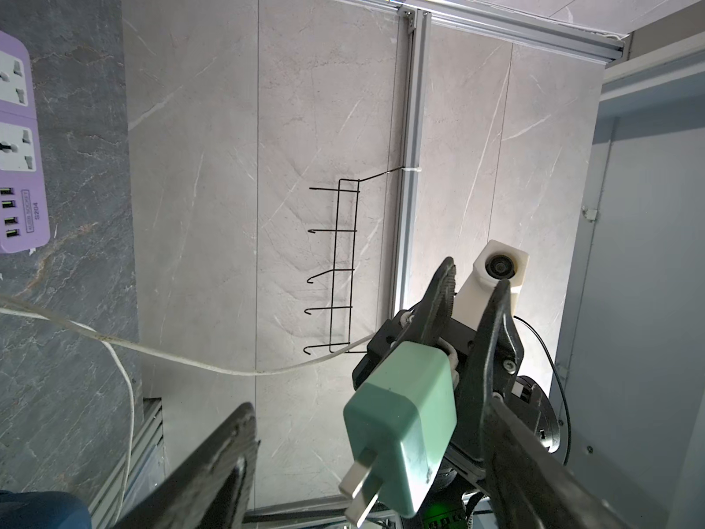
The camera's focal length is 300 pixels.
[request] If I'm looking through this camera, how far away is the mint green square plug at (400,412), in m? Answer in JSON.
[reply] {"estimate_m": 0.102}
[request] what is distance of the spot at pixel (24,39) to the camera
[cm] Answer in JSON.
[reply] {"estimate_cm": 28.4}
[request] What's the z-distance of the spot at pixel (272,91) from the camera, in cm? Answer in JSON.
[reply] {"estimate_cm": 53.6}
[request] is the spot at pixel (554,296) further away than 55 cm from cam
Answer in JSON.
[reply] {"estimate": true}
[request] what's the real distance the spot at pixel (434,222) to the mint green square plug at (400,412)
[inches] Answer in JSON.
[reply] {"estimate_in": 22.6}
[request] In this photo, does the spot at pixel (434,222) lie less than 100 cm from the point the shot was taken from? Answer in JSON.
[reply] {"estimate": true}
